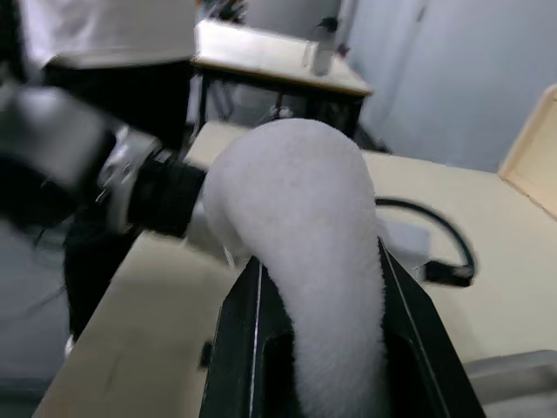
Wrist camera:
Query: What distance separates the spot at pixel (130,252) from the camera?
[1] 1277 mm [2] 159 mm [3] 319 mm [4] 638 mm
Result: [3] 319 mm
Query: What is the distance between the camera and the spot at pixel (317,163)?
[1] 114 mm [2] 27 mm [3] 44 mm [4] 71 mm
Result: [4] 71 mm
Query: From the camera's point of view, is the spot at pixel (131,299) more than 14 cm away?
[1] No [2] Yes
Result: [2] Yes
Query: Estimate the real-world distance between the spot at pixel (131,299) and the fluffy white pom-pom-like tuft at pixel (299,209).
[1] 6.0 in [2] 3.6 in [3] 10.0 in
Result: [3] 10.0 in
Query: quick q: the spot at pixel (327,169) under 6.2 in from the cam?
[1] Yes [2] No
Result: [1] Yes
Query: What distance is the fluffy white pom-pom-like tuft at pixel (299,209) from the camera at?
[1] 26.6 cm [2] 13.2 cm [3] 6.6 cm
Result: [3] 6.6 cm
